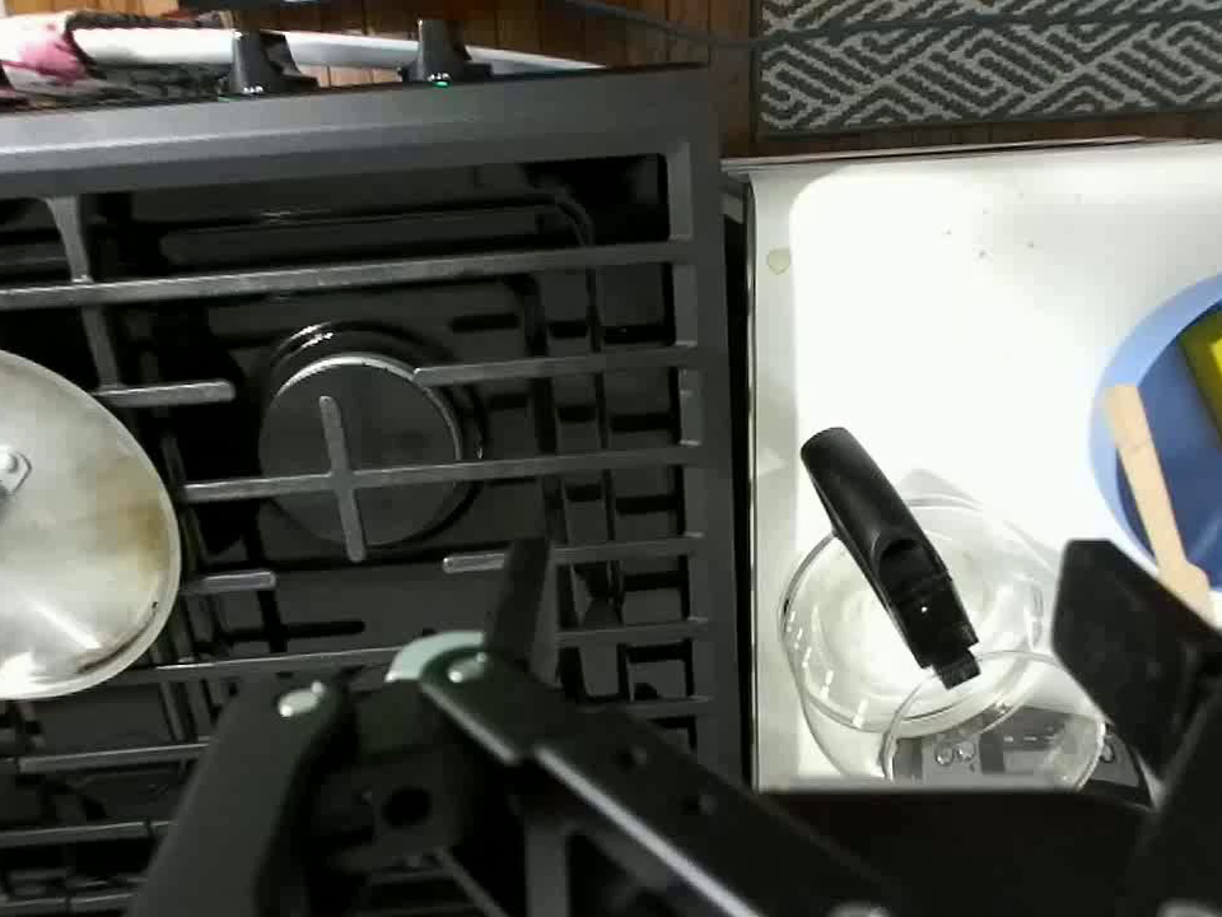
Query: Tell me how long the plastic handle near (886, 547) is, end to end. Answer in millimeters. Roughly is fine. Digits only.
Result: 132
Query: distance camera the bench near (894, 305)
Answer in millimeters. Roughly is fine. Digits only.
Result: 476
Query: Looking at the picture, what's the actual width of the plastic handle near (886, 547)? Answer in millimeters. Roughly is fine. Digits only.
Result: 30
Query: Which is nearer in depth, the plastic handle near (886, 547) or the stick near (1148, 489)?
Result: plastic handle
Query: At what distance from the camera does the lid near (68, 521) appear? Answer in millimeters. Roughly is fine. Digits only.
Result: 460
